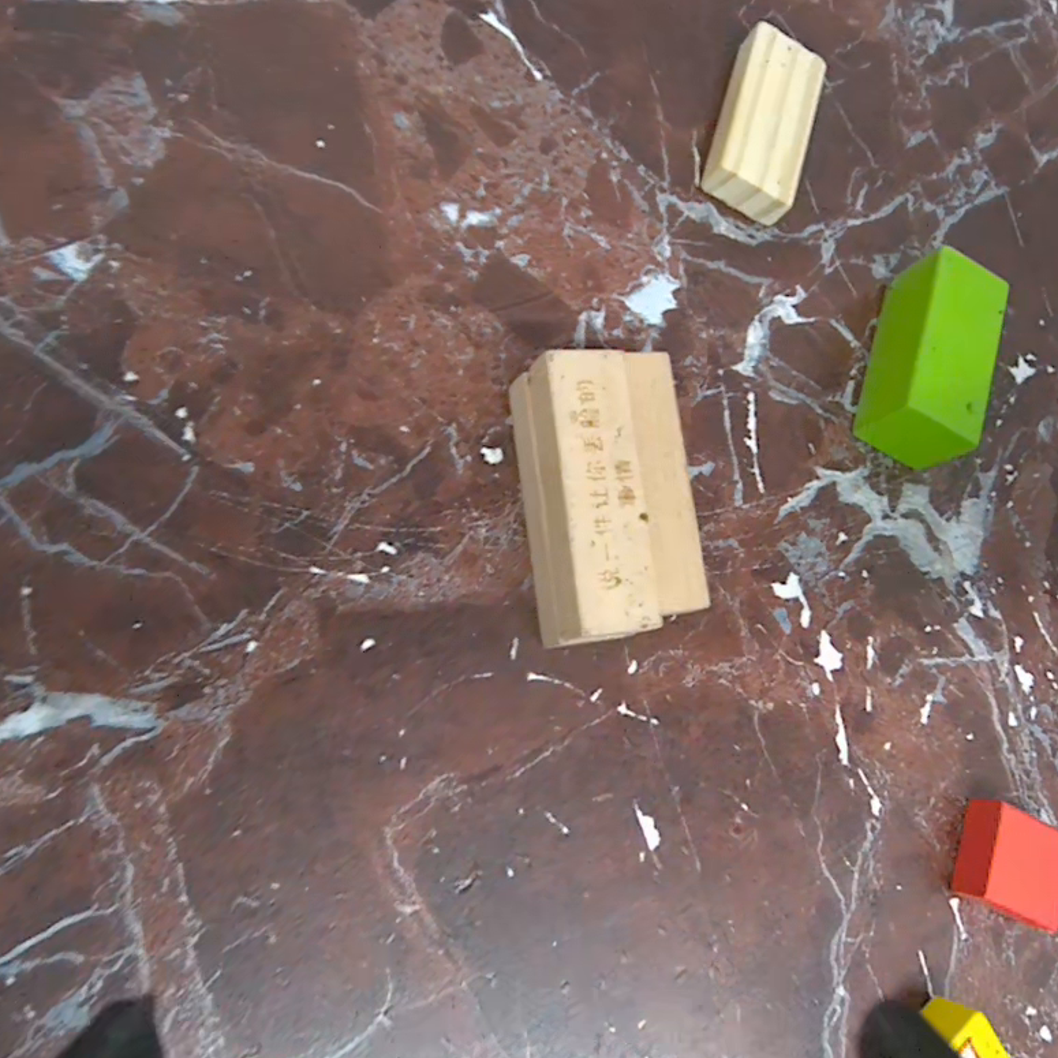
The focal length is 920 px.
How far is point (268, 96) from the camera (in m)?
0.274
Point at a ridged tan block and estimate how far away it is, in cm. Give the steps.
Position in the image: (767, 116)
Edges: (740, 212), (791, 38)
Apparent span = sqrt((791 - 740)**2 + (212 - 38)**2) = 181 px
Physical span ~ 6.5 cm
Distance = focal length * physical span / apparent span = 920 * 6.5 / 181 = 33.0 cm
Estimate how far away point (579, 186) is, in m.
0.304
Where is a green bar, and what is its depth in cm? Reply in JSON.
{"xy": [923, 407], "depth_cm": 29.7}
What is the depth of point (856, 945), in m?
0.288
